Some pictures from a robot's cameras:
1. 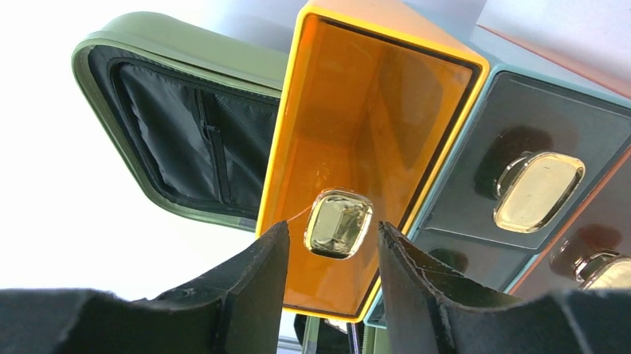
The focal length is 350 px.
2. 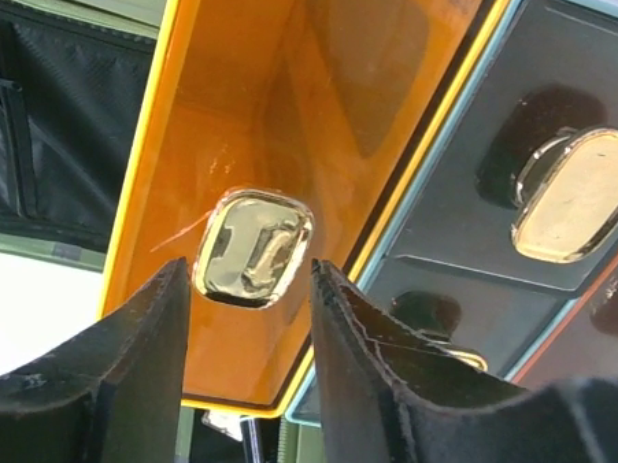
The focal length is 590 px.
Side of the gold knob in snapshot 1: right.
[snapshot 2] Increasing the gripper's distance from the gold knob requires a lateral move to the left.
